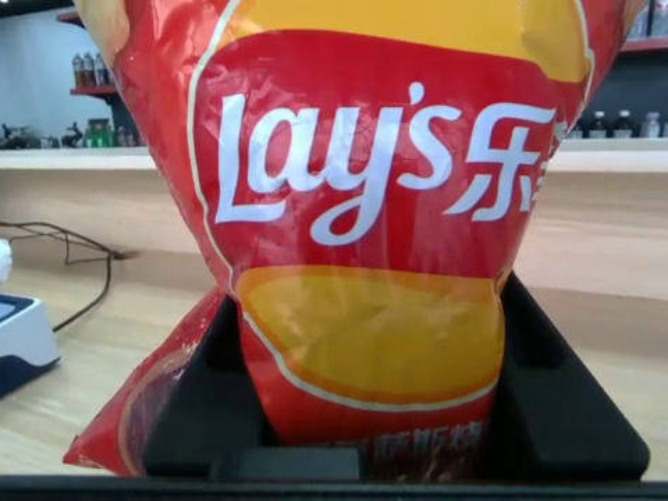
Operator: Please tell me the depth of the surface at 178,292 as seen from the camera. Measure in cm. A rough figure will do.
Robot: Somewhere near 54 cm.
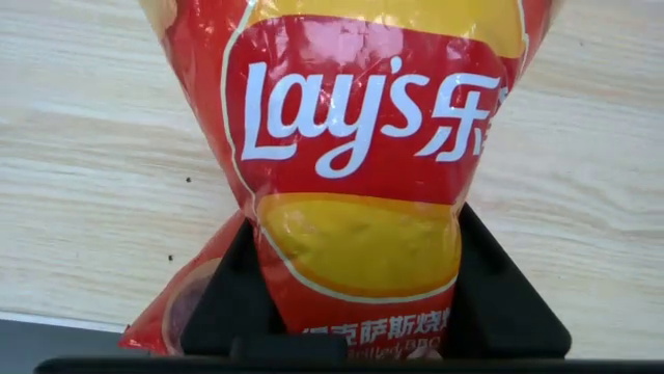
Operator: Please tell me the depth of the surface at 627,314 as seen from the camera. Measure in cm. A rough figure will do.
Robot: Somewhere near 22 cm.
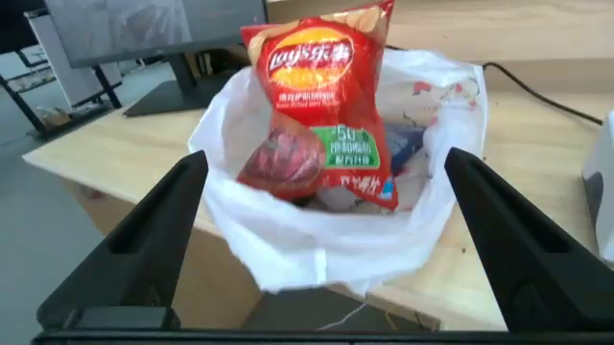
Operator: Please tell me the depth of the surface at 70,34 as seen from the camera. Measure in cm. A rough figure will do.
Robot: Somewhere near 70 cm.
